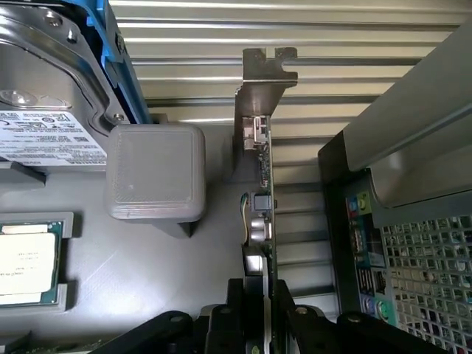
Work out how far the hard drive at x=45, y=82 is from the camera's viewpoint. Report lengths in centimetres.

10.3 centimetres.

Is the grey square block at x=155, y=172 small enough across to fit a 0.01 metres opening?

Nope.

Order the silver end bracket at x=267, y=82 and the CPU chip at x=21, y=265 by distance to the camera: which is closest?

The silver end bracket.

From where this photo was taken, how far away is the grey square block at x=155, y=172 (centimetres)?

8.3 centimetres.

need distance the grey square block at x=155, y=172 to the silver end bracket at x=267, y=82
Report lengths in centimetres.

5.9 centimetres.

